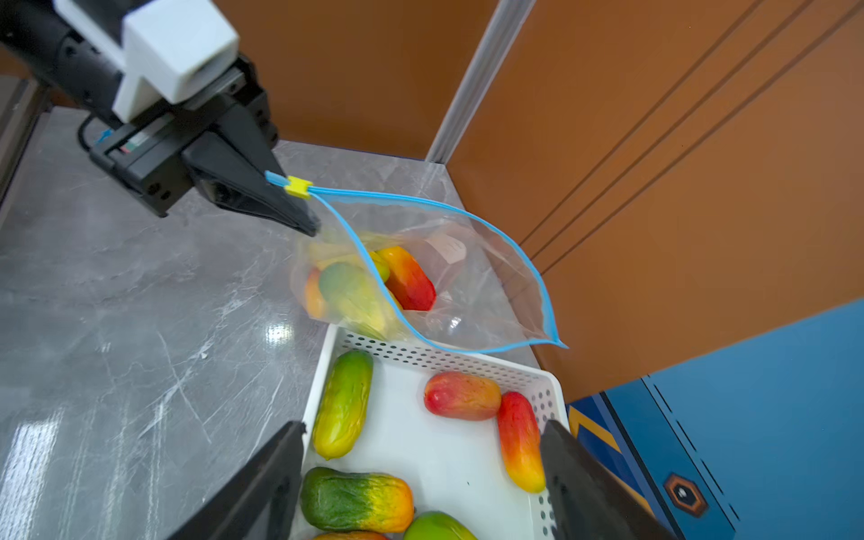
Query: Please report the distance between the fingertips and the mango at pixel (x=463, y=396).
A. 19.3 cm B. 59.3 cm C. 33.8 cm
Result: C
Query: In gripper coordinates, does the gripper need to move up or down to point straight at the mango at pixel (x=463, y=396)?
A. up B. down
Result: B
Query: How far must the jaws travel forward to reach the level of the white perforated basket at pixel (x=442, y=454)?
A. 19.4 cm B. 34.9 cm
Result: A
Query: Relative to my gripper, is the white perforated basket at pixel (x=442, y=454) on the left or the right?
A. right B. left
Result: A
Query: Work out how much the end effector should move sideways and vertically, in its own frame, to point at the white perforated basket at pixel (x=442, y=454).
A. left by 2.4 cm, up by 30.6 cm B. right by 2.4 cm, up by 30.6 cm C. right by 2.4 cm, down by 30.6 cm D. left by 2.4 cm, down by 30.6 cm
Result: C
